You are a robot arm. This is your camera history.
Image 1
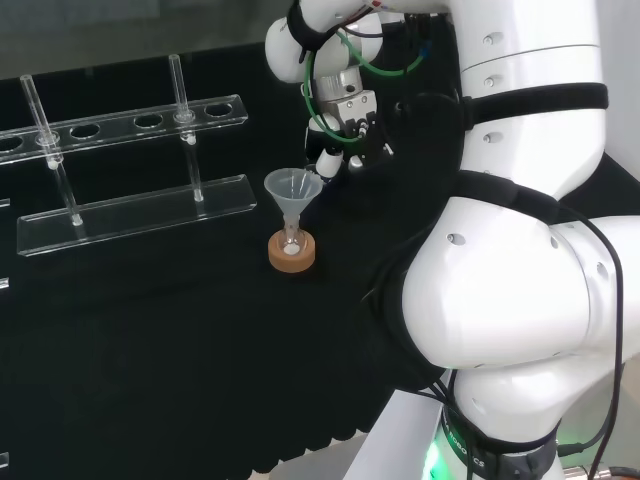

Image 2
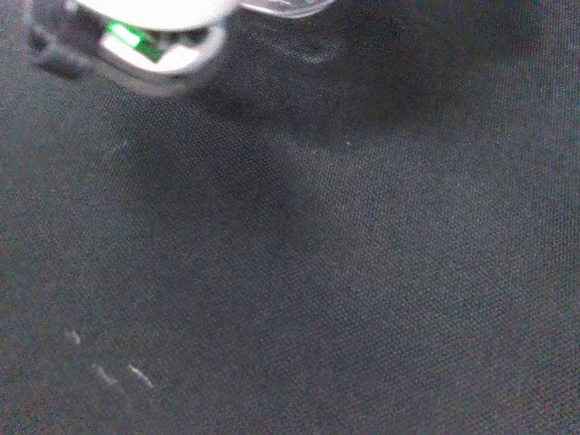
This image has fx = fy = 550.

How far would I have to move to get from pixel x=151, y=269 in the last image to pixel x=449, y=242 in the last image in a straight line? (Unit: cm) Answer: 6.2
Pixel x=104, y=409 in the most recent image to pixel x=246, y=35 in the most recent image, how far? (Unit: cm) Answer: 9.2
